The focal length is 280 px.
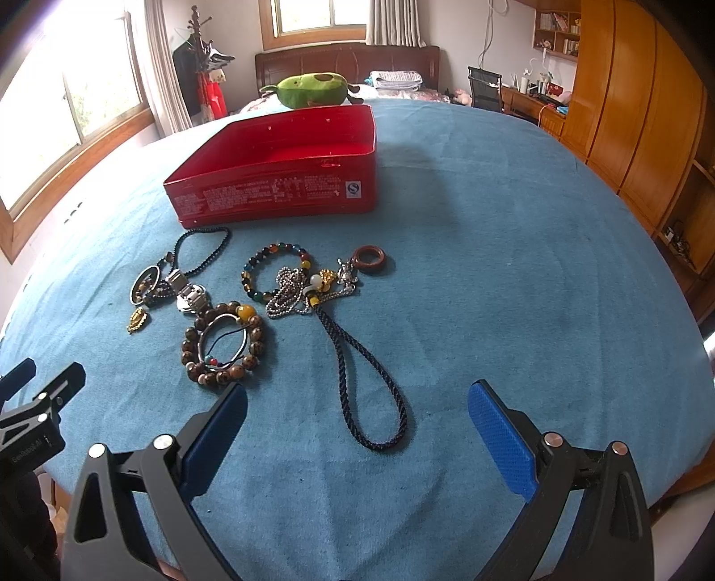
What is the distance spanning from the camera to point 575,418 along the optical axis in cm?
14.7

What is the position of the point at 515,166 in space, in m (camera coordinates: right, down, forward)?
(0.272, -0.239, 0.370)

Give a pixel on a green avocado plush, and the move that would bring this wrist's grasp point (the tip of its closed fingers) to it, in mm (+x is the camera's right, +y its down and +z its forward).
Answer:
(313, 90), offset (-107, -565, 387)

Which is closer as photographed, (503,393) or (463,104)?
(503,393)

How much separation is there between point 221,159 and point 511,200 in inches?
17.23

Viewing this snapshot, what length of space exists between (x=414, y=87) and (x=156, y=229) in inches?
95.57

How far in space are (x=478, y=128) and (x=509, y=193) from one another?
0.304 meters

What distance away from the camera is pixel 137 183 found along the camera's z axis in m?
0.428

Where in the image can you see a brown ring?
[369, 258]

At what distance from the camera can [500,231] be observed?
265mm

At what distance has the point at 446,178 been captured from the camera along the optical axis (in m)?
0.329

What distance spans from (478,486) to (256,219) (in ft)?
1.055

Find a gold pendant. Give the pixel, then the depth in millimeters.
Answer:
[136,320], 207 millimeters

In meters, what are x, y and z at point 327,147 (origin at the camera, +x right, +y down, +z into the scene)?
(-0.048, -0.262, 0.400)

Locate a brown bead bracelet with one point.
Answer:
(221,344)

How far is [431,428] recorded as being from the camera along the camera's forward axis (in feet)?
0.517

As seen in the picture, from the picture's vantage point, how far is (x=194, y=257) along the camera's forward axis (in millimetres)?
254

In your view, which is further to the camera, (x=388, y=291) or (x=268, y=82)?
(x=268, y=82)

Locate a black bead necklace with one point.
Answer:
(203, 250)

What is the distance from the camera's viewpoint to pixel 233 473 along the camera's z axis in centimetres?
14.0

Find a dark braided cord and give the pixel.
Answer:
(371, 380)

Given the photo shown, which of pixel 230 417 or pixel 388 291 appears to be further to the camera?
pixel 388 291

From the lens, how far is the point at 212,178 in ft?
0.784
